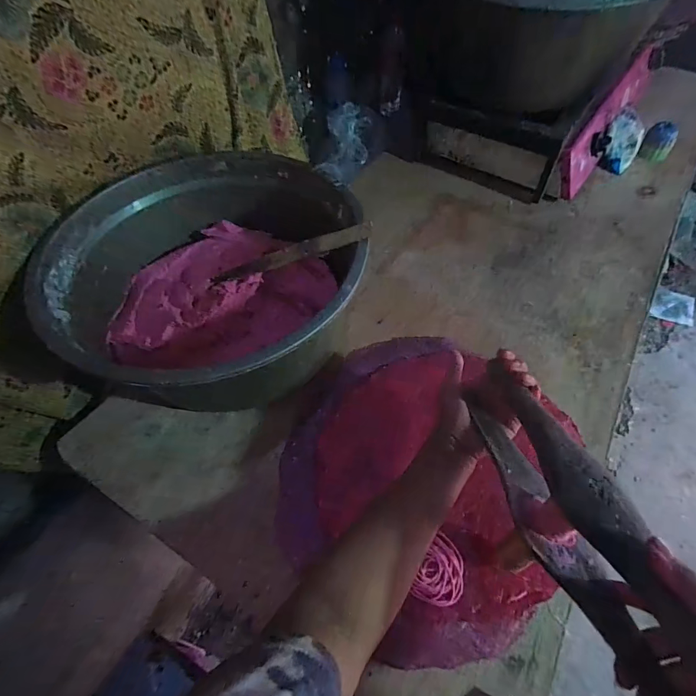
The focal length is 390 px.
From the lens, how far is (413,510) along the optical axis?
368 millimetres

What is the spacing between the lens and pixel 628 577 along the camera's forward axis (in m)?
0.259

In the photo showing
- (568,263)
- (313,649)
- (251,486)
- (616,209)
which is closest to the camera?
(313,649)

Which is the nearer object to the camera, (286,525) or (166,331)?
(286,525)

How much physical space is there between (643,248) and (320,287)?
64.6 cm

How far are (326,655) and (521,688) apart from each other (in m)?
0.250

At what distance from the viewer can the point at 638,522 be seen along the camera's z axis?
27.7 cm

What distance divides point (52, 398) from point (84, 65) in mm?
420

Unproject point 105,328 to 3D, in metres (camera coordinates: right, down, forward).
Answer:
(-0.355, -0.027, 0.596)

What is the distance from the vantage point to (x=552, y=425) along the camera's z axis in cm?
34.0

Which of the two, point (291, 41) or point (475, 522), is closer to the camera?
point (475, 522)

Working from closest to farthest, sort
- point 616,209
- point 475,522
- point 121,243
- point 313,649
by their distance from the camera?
point 313,649 → point 475,522 → point 121,243 → point 616,209

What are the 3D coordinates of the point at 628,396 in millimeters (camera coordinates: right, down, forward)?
(1201, 210, 1569)

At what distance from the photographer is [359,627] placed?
306mm

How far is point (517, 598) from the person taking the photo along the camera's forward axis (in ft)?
1.305

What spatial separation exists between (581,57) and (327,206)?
47.7cm

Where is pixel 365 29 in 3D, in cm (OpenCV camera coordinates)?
(4.7, -79.9, 100.9)

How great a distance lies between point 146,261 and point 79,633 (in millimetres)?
817

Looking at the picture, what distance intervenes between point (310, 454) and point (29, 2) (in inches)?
21.42

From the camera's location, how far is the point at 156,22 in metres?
0.506

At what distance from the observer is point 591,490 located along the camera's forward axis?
0.294 meters

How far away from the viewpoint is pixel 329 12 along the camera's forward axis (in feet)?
2.956

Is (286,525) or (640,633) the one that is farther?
(286,525)
